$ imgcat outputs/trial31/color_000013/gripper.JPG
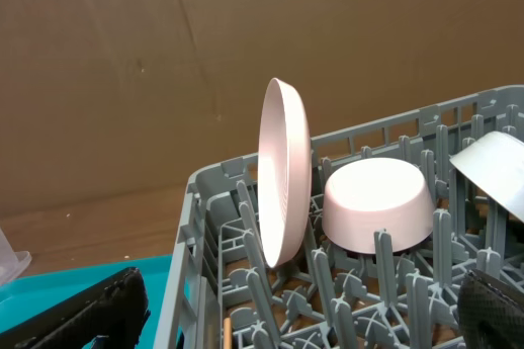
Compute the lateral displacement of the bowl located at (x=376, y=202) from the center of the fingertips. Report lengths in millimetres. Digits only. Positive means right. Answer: 67
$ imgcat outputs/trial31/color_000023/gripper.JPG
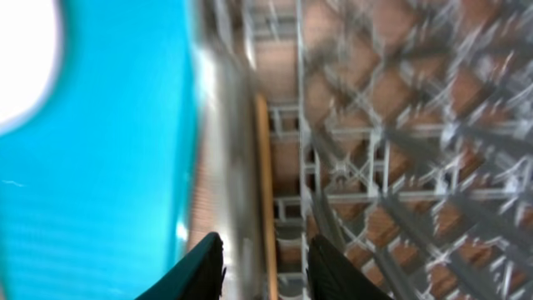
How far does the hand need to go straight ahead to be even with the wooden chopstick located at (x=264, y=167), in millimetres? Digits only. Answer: 111
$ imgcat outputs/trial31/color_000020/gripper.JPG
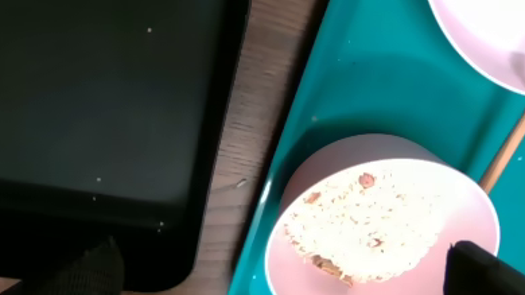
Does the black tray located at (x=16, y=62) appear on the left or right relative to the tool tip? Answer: left
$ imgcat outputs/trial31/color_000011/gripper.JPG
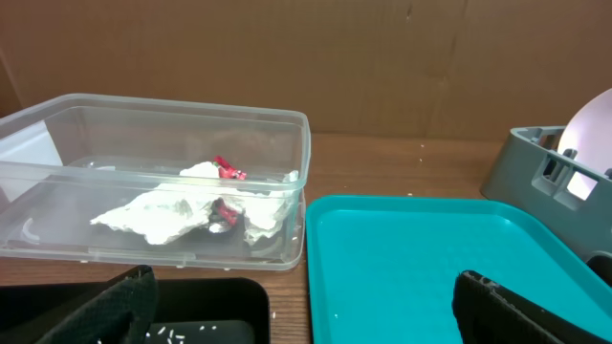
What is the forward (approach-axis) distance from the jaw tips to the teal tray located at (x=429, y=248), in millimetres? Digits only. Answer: 209
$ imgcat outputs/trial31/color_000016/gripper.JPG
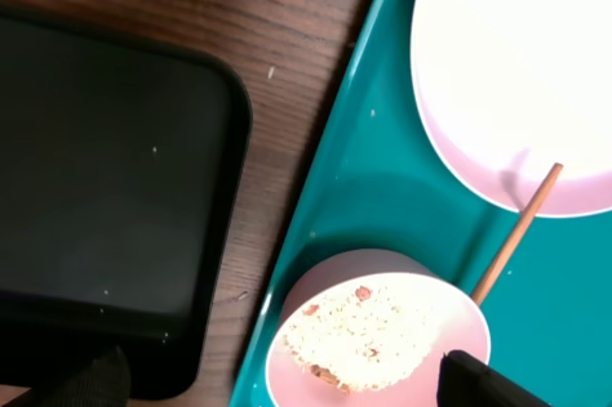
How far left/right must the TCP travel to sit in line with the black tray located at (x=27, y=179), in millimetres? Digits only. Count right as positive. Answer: -131
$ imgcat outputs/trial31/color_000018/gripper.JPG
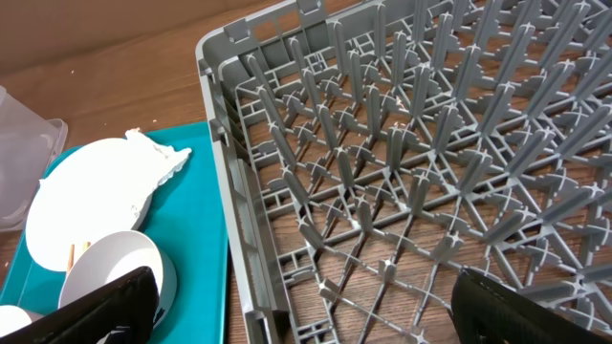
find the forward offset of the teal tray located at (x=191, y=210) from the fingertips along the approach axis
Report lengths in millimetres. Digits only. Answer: 261
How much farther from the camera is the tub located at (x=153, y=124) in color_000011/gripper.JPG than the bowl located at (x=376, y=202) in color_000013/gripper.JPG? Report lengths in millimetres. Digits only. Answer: 118
